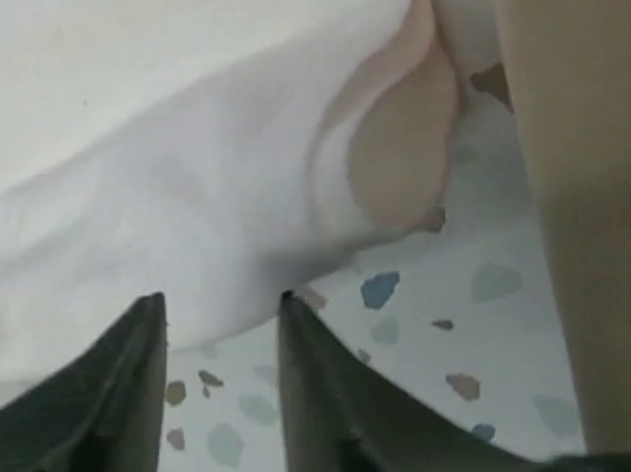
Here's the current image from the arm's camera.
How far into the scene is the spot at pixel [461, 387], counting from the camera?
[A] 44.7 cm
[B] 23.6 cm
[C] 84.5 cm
B
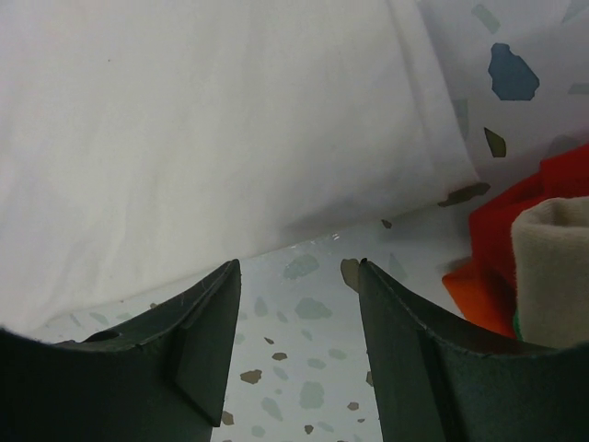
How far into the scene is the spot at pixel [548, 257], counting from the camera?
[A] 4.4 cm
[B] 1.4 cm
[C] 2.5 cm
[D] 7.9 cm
D
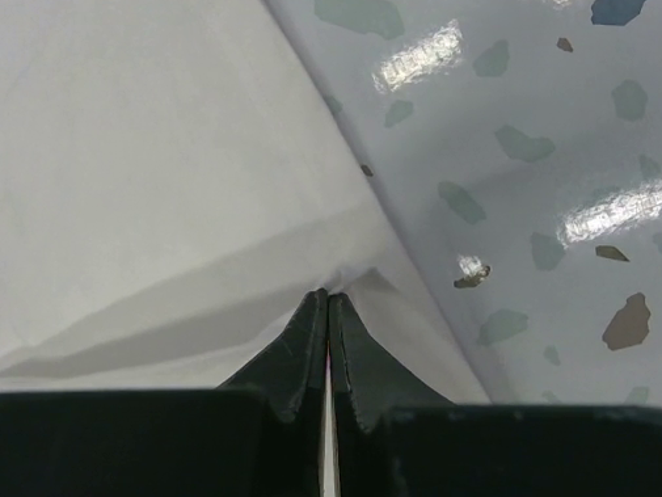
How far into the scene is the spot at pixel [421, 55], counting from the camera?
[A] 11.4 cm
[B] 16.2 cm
B
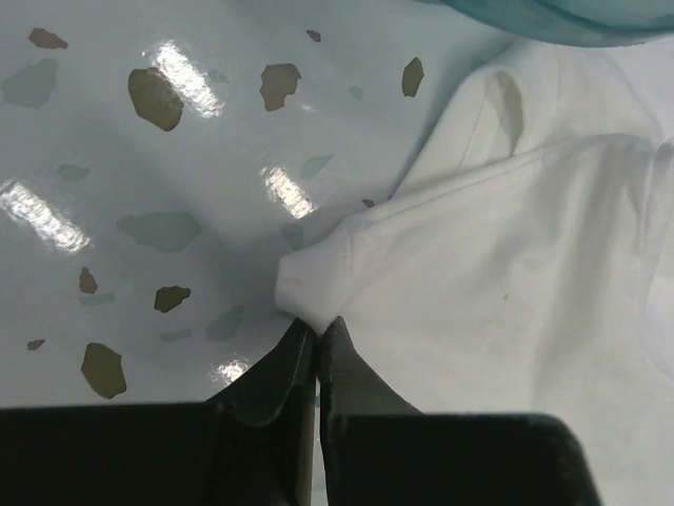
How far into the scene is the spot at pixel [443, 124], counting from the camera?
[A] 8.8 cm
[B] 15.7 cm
B
